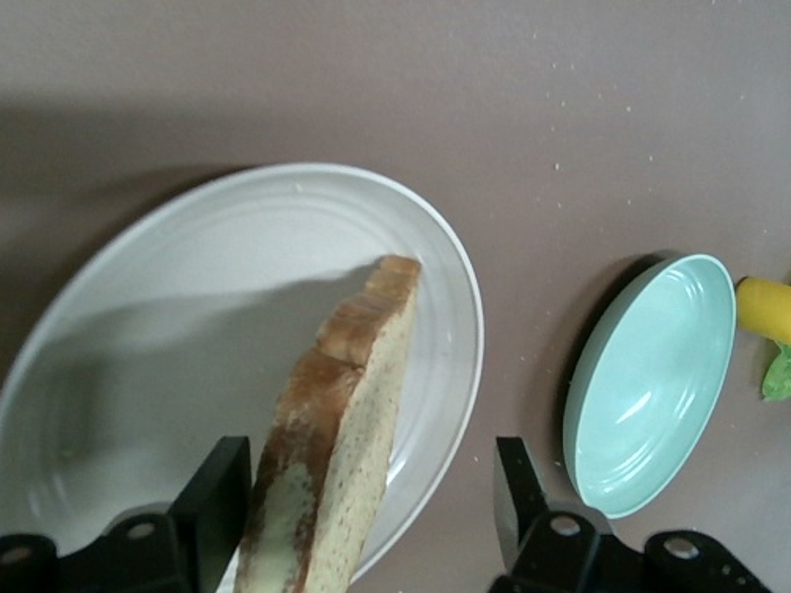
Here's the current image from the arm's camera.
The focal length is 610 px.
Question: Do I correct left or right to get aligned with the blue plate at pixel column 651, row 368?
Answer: right

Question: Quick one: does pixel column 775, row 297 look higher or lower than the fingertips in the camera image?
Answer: higher

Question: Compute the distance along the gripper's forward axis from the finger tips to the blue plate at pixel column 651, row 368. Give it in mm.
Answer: about 310 mm

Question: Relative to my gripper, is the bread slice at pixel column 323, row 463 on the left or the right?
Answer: left

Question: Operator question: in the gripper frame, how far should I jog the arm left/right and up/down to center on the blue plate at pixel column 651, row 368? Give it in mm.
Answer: 200 mm right, 72 mm down

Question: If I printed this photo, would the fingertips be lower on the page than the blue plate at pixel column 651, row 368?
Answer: yes

